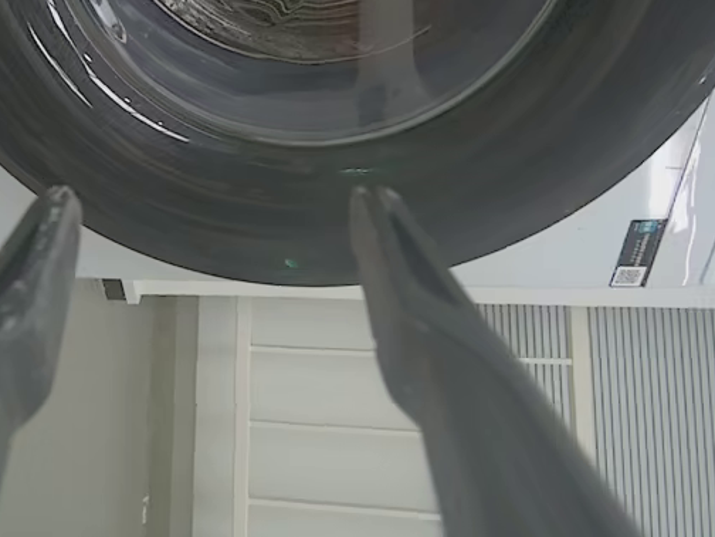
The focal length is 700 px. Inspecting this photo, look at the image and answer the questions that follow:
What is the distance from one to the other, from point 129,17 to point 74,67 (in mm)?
51

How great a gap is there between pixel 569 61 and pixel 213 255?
10.33 inches

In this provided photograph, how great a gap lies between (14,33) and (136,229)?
15.8 centimetres

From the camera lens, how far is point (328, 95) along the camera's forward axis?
0.473 m

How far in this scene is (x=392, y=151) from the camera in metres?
0.465

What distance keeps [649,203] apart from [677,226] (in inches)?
1.42

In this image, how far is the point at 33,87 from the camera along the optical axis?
40.9 cm

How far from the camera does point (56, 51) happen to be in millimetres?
403

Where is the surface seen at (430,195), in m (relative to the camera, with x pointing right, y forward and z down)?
(0.048, 0.475, -0.050)

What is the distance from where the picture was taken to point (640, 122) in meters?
0.423

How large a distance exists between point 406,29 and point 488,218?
13.5 cm

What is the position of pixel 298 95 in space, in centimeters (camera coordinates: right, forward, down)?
(-4.0, 47.5, -12.0)

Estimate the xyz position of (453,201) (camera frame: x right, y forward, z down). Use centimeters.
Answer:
(6.2, 47.5, -4.6)

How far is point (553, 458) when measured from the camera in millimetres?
70

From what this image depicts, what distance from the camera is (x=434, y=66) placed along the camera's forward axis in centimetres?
45.1

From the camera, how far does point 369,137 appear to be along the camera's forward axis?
46.5 cm

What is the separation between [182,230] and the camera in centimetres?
48.1

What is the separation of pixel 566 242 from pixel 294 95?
0.237m
